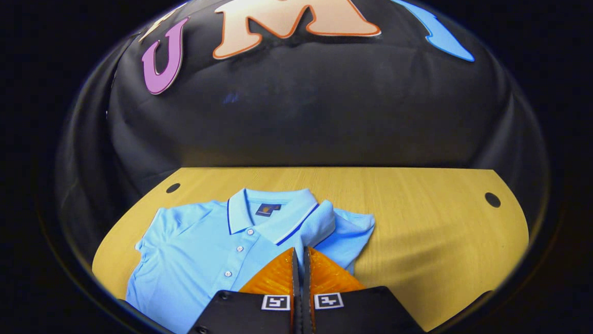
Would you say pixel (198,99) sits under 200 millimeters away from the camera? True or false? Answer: False
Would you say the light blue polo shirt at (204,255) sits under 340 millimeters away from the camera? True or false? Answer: True
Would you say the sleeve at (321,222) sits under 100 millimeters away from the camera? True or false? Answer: False
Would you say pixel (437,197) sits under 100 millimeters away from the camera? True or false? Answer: False
